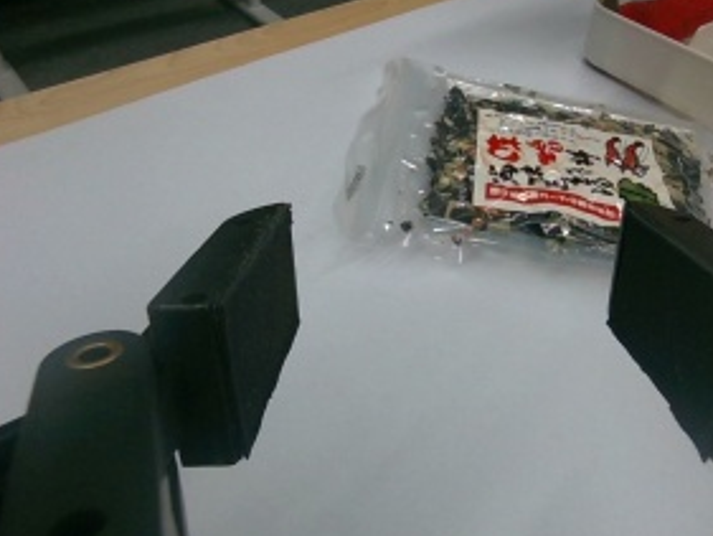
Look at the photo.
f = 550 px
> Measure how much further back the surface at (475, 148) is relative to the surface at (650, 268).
approx. 24.2 cm
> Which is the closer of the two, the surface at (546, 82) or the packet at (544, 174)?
the packet at (544, 174)
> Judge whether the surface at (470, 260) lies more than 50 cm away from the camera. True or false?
false
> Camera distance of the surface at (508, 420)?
approx. 23.0 cm
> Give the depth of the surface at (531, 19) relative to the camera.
approx. 49.6 cm
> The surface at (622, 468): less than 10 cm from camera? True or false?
false
